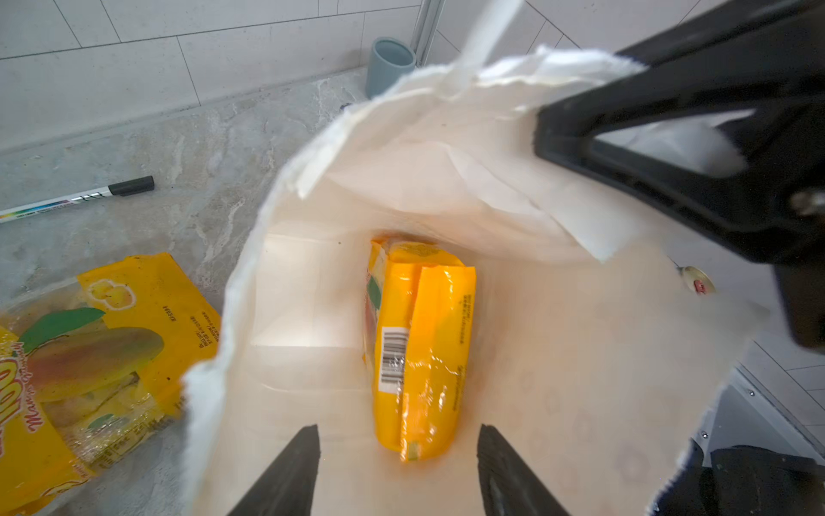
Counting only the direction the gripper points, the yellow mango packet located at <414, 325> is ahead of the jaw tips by 3.0 inches.
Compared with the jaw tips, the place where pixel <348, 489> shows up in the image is lower.
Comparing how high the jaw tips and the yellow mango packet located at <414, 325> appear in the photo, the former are lower.
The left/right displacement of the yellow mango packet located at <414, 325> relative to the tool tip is 0.4 inches to the right.
